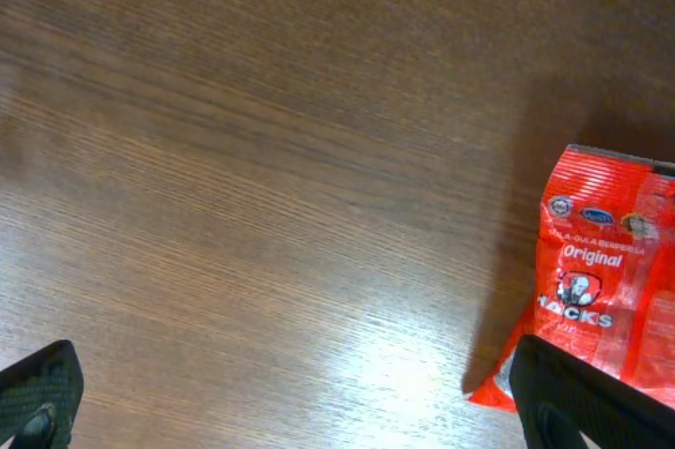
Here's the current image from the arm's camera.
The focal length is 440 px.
The approach depth from the fingertips to the red crinkly plastic snack packet is about 3.4 inches.
In this image, the red crinkly plastic snack packet sits on the gripper's right.
